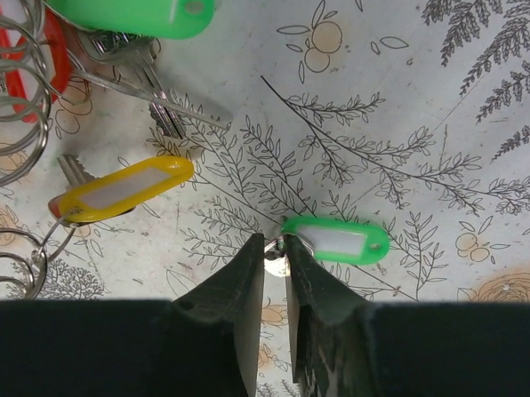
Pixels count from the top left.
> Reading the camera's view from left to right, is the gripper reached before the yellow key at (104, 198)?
no
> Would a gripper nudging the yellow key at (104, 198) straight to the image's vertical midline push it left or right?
right
